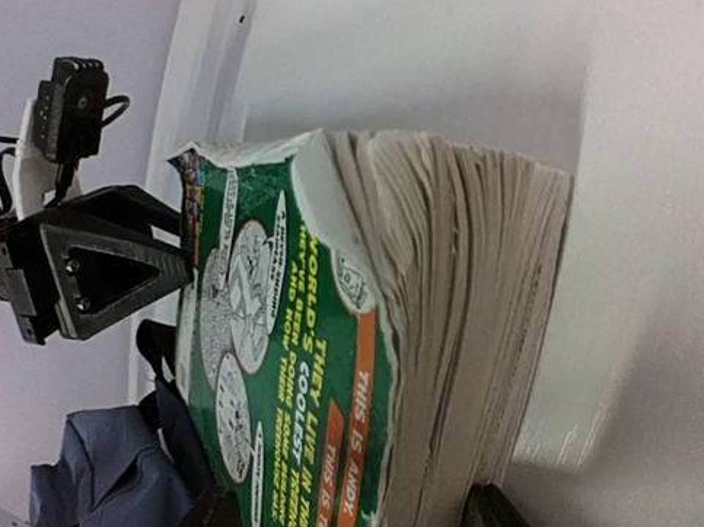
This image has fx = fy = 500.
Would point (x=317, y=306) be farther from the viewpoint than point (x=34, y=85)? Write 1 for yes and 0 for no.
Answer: 0
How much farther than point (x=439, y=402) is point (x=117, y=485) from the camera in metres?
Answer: Depth difference is 0.154 m.
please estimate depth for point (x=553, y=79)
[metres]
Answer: Its depth is about 0.090 m.
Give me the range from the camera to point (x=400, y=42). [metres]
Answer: Estimated at 0.138 m.
